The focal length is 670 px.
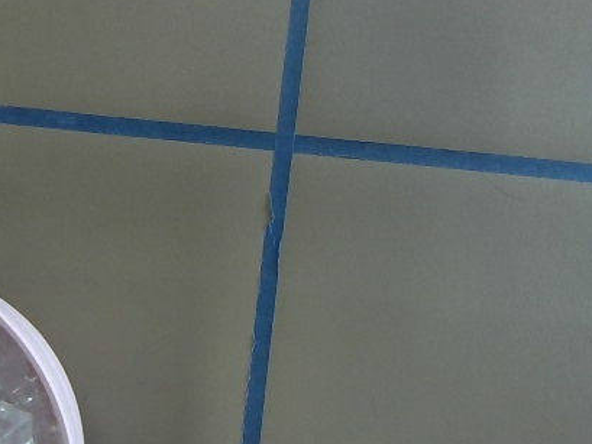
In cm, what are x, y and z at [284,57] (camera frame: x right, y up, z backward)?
(-0.7, 9.0, -36.8)

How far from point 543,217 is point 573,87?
0.07 metres

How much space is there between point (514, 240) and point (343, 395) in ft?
0.41

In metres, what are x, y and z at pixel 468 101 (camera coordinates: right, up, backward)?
(0.092, 0.065, -0.369)

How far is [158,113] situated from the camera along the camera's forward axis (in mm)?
366

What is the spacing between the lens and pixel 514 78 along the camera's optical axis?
370mm

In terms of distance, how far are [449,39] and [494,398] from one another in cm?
19.5

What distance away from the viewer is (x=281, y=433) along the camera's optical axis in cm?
36.2

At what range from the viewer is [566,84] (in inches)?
14.57

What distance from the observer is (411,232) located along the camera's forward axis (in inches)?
14.42

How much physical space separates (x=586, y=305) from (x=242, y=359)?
18.7 cm

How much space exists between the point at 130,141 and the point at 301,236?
0.353 feet

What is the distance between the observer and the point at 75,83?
36.5 cm

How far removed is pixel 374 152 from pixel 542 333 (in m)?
0.13

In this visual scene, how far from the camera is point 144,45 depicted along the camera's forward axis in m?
0.37

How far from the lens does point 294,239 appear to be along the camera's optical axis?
1.198ft

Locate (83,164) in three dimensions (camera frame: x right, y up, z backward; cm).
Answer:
(-11.7, 3.2, -36.4)

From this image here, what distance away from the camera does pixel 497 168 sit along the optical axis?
0.37 metres
